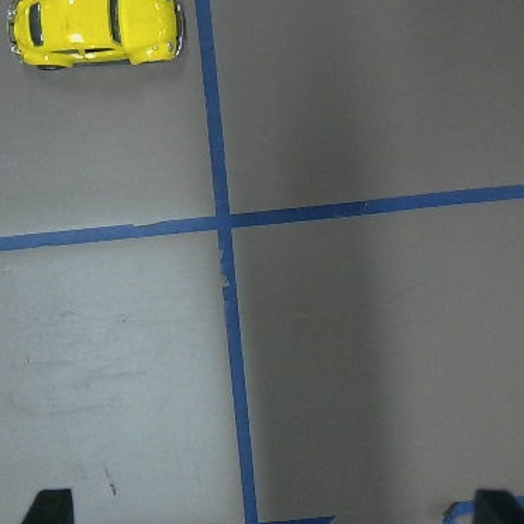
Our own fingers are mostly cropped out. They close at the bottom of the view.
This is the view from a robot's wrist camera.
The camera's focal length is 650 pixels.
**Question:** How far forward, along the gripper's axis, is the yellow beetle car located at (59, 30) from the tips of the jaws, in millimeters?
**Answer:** 273 mm

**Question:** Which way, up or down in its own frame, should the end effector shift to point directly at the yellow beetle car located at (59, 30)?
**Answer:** up

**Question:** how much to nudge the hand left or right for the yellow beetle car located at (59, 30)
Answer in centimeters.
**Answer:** 11.4 cm to the left

